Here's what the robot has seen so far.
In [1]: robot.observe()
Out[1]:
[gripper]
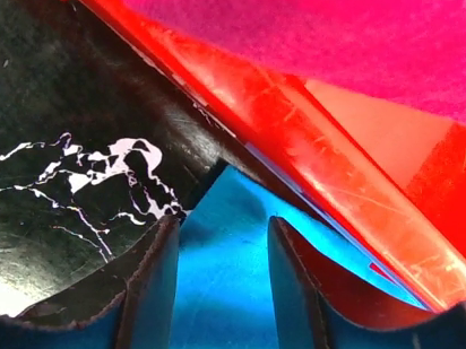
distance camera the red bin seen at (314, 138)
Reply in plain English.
That's 79 millimeters.
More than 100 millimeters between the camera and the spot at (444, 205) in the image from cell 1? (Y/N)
Y.
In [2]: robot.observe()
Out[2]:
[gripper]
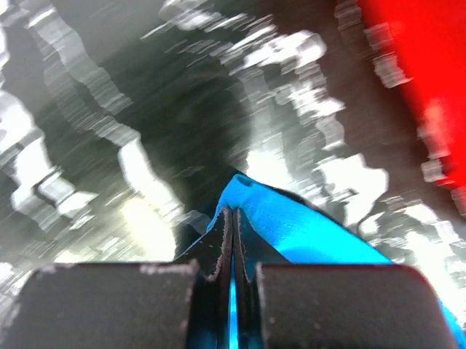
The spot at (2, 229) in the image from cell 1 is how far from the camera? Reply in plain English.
It's about 138 millimeters away.
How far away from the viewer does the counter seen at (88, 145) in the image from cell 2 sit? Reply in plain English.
Estimated at 137 millimeters.
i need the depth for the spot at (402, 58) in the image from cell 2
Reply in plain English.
The camera is 141 millimeters from the spot at (402, 58) in the image from cell 2.
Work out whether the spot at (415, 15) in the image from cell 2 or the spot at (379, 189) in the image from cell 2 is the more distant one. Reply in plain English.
The spot at (379, 189) in the image from cell 2 is the more distant one.
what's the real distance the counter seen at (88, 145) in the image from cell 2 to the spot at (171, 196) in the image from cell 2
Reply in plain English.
Approximately 47 millimeters.
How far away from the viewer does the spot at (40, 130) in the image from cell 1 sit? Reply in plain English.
The camera is 136 millimeters from the spot at (40, 130) in the image from cell 1.
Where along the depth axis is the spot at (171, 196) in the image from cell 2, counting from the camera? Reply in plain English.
Its depth is about 148 millimeters.
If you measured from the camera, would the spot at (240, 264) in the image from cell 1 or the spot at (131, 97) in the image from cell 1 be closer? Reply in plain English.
That's the spot at (131, 97) in the image from cell 1.
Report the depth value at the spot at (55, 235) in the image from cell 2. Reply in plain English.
146 millimeters, roughly.
